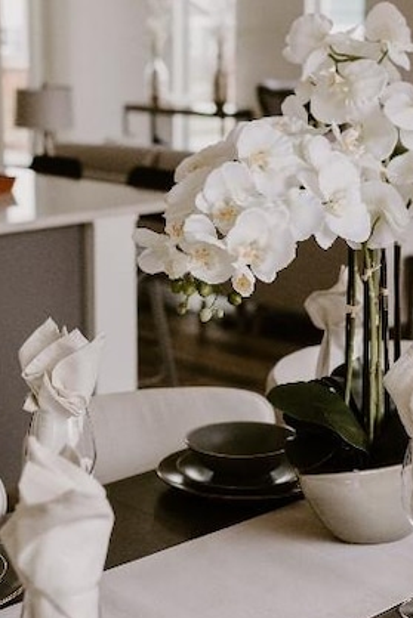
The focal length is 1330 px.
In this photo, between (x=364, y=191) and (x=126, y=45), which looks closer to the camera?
(x=364, y=191)

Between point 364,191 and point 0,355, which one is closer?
point 364,191

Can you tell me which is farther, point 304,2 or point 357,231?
point 304,2

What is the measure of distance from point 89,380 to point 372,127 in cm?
45

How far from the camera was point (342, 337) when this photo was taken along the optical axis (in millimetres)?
1922

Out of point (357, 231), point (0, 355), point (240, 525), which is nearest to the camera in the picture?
point (357, 231)

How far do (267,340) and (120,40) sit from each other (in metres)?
4.69

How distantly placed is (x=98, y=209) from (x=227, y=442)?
7.14 feet

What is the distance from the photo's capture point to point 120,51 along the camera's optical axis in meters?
10.3

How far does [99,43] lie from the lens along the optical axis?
34.2ft

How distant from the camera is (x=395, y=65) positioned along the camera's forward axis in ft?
5.27

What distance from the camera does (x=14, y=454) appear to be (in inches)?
156

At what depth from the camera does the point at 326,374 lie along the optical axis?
1.89 meters

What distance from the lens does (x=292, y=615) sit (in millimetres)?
1521

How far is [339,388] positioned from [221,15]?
8095 mm

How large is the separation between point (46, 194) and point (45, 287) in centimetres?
57

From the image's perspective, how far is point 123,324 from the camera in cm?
427

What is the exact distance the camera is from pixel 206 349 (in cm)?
602

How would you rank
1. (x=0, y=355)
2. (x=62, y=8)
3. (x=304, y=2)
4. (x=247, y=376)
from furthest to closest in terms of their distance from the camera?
(x=62, y=8) > (x=304, y=2) > (x=247, y=376) > (x=0, y=355)

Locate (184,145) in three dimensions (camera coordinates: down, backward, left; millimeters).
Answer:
(-1219, -9887, 164)

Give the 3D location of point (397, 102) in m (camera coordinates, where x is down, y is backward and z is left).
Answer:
(-0.24, -1.50, -0.22)

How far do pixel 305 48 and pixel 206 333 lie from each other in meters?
4.84

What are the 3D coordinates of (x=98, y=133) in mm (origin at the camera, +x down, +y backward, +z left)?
(-1398, -10601, 859)
